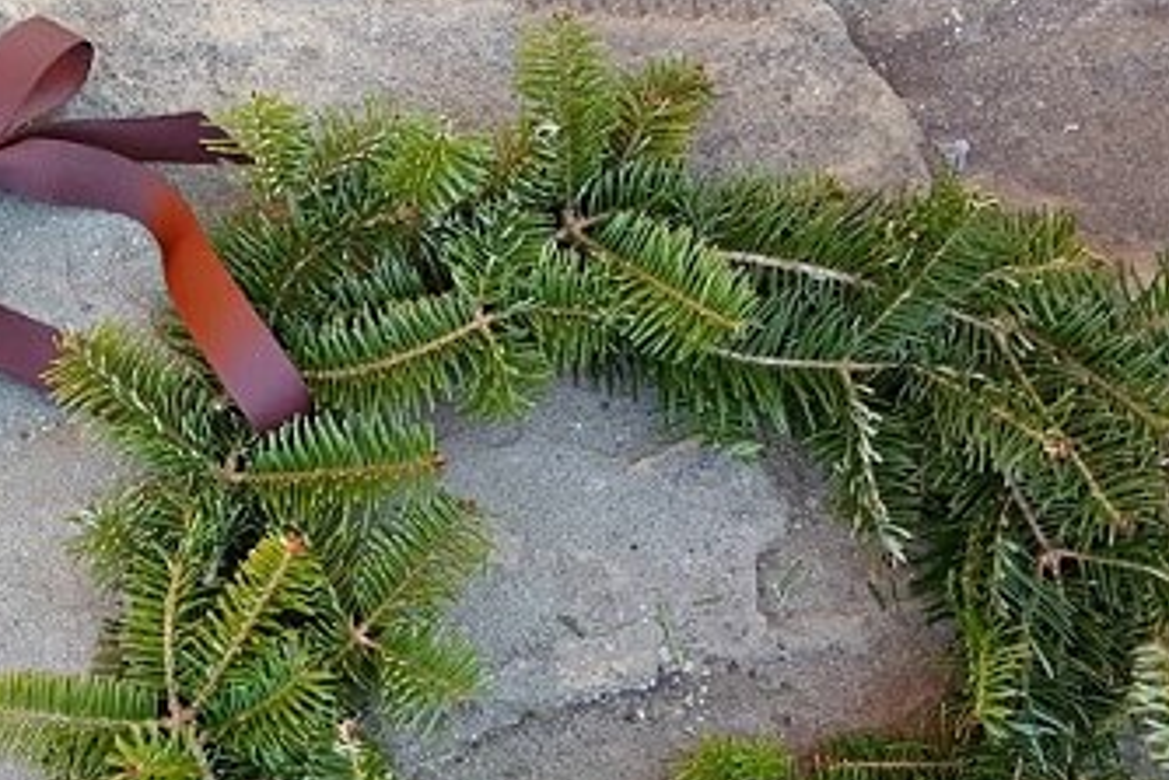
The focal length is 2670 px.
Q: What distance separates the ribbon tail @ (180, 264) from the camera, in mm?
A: approximately 799 mm
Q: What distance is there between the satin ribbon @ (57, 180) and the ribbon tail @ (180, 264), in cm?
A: approximately 5.6 cm
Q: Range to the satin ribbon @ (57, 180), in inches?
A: approximately 32.5 in
